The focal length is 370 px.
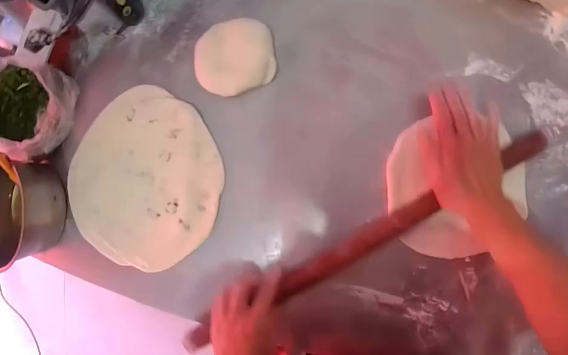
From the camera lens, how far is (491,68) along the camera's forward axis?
1.425ft

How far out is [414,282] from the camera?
44.5 cm

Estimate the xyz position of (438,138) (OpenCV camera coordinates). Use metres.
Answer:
(0.173, -0.048, 0.398)

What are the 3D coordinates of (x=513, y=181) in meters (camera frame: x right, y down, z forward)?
(0.303, -0.004, 0.430)

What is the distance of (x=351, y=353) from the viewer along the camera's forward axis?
0.471 metres

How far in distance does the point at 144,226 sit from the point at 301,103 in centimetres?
25.2

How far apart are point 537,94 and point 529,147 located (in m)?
0.089

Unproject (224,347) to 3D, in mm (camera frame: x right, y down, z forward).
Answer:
(-74, 186, 386)

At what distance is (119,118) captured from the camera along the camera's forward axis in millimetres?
479

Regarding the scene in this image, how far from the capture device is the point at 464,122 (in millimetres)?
389

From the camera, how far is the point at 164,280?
0.468 m

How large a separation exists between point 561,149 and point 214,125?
0.479 m

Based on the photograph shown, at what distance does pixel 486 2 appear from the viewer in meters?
0.438

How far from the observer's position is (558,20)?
1.388ft

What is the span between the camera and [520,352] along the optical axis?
0.435 m
